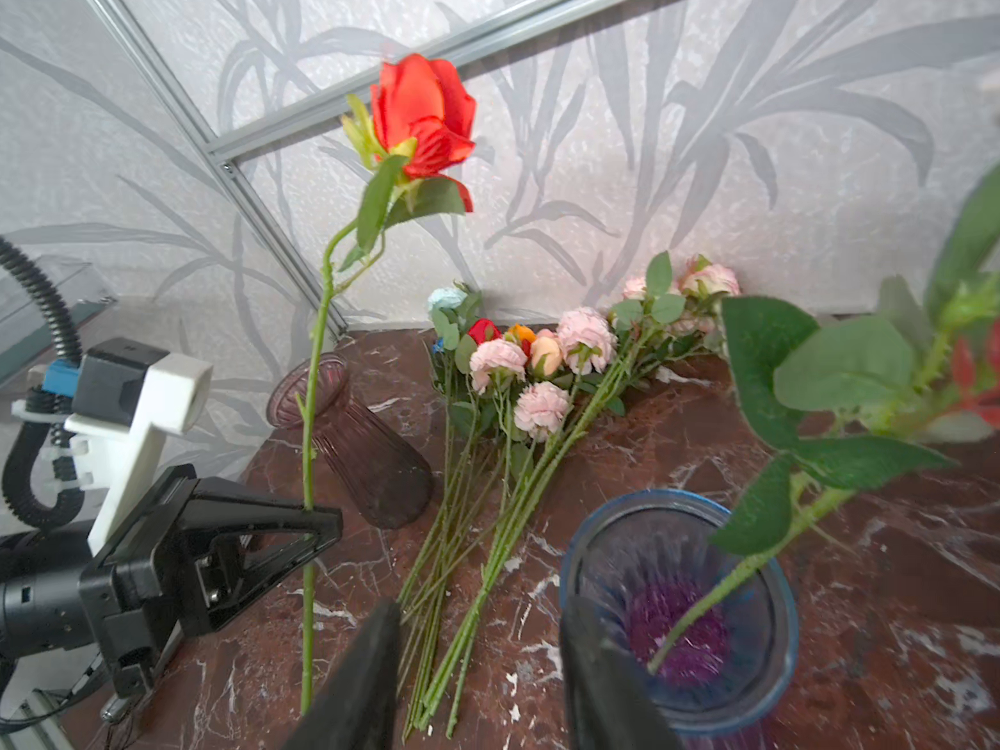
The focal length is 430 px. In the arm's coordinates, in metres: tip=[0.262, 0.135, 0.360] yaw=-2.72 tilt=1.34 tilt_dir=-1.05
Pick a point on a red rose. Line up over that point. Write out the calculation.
Red rose: pixel (422, 114)
Going straight down, the gripper lands: below the image
Gap right in the image ≈ -0.006 m
Gap up in the image ≈ 0.219 m
Image right, in the arm's axes = (cos(yaw), sin(yaw)) = (cos(-2.72), sin(-2.72)) = (-0.912, -0.409)
Image up, in the arm's axes = (-sin(yaw), cos(yaw)) = (0.409, -0.912)
Move = gap right * image right + gap up * image up = -0.006 * (-0.912, -0.409) + 0.219 * (0.409, -0.912) = (0.095, -0.197) m
Target = tip + move = (0.262, 0.135) + (0.095, -0.197) = (0.357, -0.062) m
Distance to move = sqrt(0.095^2 + (-0.197)^2) = 0.219 m
Lined up already (within 0.02 m)? 0.219 >= 0.02, so no
